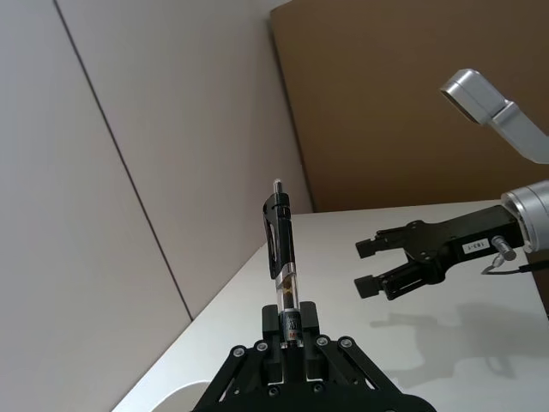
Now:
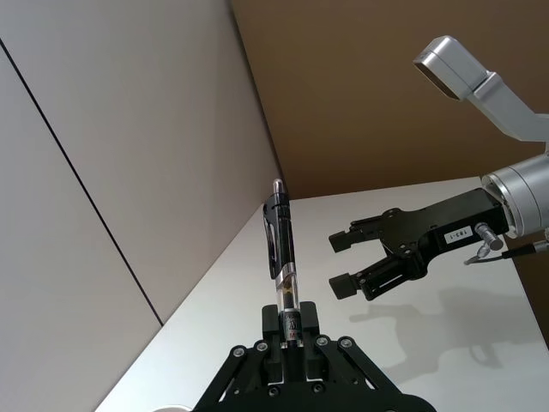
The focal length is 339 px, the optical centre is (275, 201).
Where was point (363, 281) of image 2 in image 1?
[385, 281]
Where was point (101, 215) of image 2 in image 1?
[147, 213]
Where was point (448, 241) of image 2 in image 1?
[466, 251]
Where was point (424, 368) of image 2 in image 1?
[439, 374]
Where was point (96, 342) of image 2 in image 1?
[135, 328]
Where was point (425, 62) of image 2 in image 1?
[449, 90]
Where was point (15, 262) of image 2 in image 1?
[76, 248]
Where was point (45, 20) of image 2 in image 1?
[114, 41]
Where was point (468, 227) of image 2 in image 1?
[486, 240]
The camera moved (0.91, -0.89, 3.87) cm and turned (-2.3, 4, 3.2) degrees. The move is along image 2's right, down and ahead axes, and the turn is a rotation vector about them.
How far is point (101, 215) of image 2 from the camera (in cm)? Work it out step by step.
Same point in image 1: (147, 213)
Lens distortion: small
Without the rotation = (147, 213) rotated by (2.3, -4, -3.2) degrees = (120, 208)
Disparity in x = 120 - 101 = 19 px
Pixels from centre = 120 - 275 = -155 px
Depth = (focal length · move right - pixels from centre · move ahead) / disparity = (339 · 0.91 - (-155) · 3.87) / 19 = (308.49 - (-599.85)) / 19 = 908.34 / 19 = 47.8 cm
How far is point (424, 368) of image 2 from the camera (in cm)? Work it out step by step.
Same point in image 1: (439, 374)
Lens distortion: small
Without the rotation = (439, 374) rotated by (2.3, -4, -3.2) degrees = (416, 344)
Disparity in y = 344 - 368 = -24 px
Pixels from centre = 344 - 201 = 143 px
Depth = (focal length · move down - pixels from centre · move ahead) / disparity = (339 · (-0.89) - 143 · 3.87) / (-24) = (-301.71 - 553.41) / (-24) = -855.12 / (-24) = 35.6 cm
